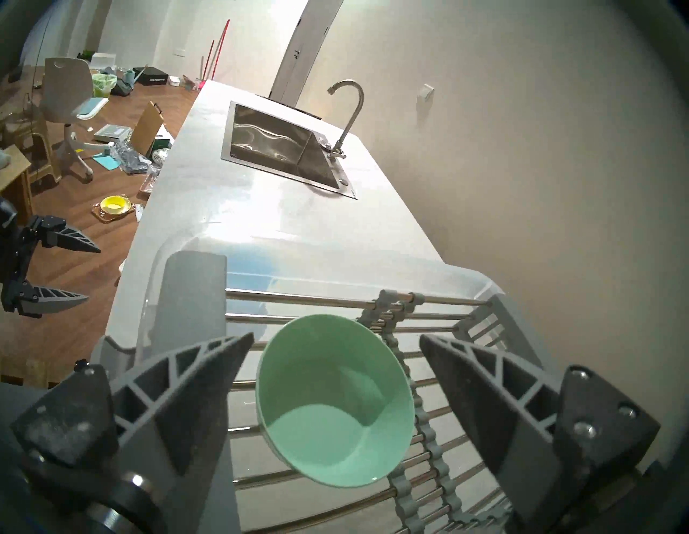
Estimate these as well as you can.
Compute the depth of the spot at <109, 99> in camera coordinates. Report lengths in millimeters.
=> approximately 2126 mm
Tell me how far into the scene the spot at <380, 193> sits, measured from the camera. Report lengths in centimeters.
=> approximately 103.0 cm
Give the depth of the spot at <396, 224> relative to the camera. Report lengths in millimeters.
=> approximately 899 mm
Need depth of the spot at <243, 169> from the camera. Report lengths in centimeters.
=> approximately 68.6 cm
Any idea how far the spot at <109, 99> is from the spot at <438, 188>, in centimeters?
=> approximately 329.0 cm
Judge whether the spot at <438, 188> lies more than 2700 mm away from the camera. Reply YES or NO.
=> NO
